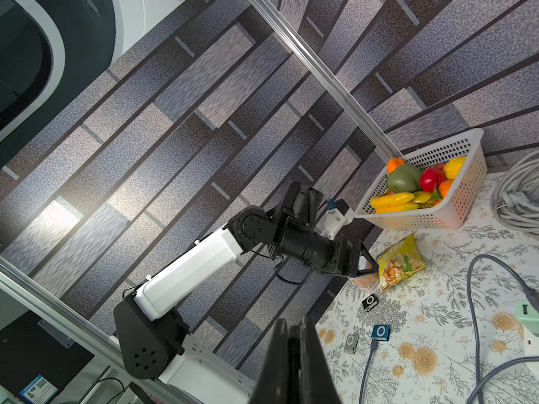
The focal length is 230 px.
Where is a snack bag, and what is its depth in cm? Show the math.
Location: (401, 261)
Edges: (379, 273), (417, 251)
Apparent span = √((417 - 379)² + (273 - 251)²) = 44 px
Physical span ≈ 10.8 cm
Depth = focal length · physical span / apparent span = 230 · 10.8 / 44 = 56.5 cm
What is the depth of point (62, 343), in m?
0.668
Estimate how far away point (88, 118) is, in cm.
64.4
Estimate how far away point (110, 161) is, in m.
0.656
